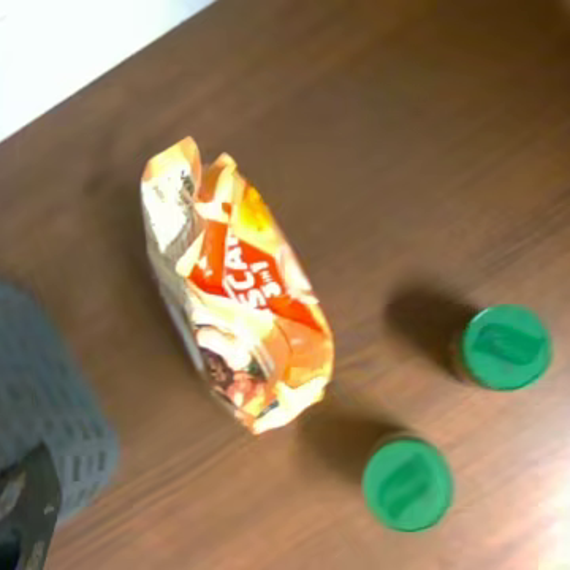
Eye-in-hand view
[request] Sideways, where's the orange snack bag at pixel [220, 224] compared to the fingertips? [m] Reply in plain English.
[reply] Estimate: 0.078 m left.
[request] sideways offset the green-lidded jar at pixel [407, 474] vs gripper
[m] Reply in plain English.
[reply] Maybe 0.055 m right.
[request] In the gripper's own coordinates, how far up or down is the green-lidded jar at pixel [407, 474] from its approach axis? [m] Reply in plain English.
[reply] Just 0.212 m down.
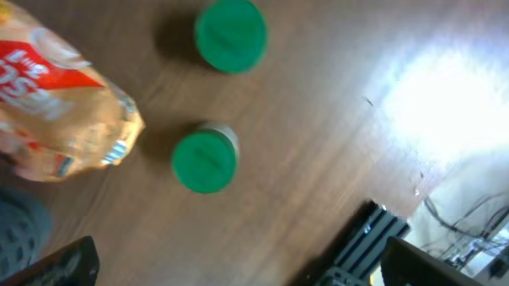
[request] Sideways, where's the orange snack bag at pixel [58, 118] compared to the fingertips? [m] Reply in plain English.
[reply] Estimate: 0.153 m left.
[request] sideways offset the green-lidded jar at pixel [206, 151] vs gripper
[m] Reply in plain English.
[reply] Maybe 0.038 m left.
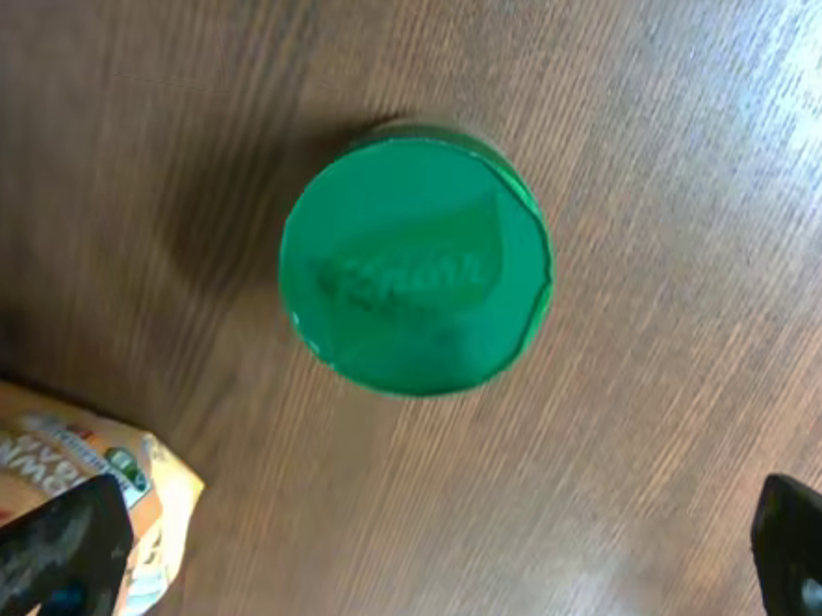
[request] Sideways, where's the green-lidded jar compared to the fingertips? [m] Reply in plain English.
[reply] Estimate: 0.007 m left.
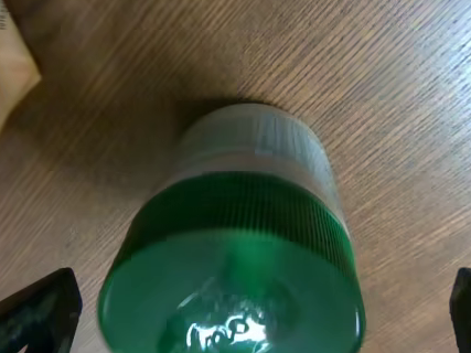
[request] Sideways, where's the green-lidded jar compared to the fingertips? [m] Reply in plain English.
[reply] Estimate: 0.008 m left.
